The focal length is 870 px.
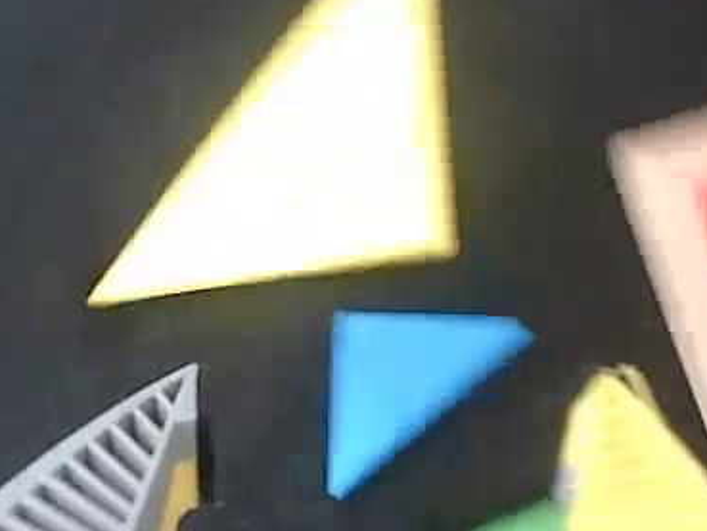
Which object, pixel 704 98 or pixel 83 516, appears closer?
pixel 83 516

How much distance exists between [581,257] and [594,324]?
1.2 centimetres

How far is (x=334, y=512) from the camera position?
0.544 ft

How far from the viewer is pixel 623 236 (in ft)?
0.55

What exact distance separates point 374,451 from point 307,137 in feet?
0.20

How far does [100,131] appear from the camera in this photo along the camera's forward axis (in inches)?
6.75

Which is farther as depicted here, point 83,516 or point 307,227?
point 307,227

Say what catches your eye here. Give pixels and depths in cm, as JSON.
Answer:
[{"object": "small blue triangle", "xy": [403, 380], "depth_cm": 16.7}, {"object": "large yellow triangle", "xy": [322, 156], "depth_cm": 17.0}]

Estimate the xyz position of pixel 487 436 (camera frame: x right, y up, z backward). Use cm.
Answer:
(2.5, -3.2, -16.6)

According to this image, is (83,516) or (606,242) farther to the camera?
(606,242)

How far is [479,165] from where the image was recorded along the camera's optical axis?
0.17 m

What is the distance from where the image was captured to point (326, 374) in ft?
0.55

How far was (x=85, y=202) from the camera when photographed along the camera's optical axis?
0.561 feet

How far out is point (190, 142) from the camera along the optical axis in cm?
17.1

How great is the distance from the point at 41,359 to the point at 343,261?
2.51 inches

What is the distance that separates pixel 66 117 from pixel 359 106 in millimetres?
59

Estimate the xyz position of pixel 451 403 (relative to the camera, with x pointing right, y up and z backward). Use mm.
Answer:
(18, -26, -167)

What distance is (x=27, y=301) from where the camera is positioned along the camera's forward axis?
0.559ft
